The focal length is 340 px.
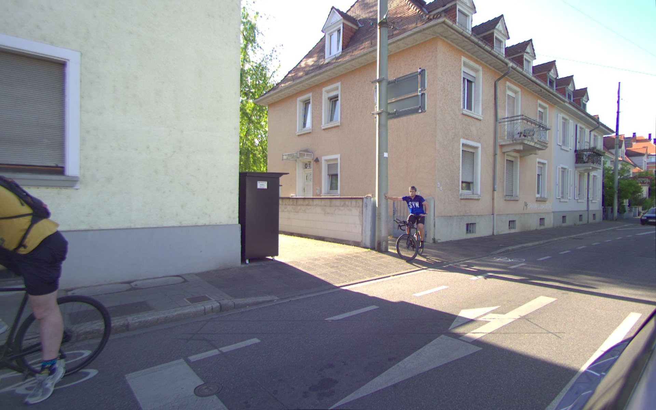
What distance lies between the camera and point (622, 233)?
55.8 feet

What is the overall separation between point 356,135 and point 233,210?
9.14m

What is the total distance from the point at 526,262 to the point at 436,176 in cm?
435

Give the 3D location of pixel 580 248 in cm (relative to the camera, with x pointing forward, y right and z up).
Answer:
(1169, 885, -156)

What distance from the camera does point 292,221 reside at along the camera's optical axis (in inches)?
510

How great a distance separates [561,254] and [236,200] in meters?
9.66

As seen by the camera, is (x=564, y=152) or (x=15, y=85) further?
(x=564, y=152)

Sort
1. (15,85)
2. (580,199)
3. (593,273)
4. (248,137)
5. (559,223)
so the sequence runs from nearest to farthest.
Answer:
(15,85)
(593,273)
(559,223)
(580,199)
(248,137)

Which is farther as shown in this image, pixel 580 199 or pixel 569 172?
pixel 580 199

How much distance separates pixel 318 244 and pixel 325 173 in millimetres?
7118

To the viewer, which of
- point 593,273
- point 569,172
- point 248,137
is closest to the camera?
point 593,273

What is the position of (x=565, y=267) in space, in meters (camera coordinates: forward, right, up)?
(8.02, 5.72, -1.51)

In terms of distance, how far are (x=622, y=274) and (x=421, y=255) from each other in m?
4.26

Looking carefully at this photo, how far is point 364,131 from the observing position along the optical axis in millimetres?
14774

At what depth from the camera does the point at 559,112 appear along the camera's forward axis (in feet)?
67.7

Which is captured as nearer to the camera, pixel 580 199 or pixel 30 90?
pixel 30 90

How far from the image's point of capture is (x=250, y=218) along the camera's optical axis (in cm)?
742

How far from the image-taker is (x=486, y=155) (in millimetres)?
14523

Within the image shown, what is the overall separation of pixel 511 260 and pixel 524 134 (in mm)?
10787

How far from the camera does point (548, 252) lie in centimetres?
1051

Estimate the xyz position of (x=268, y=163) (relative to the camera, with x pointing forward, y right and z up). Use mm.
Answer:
(20970, -3406, 2243)

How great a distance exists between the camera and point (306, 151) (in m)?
17.3

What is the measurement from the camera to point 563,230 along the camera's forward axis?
17783mm
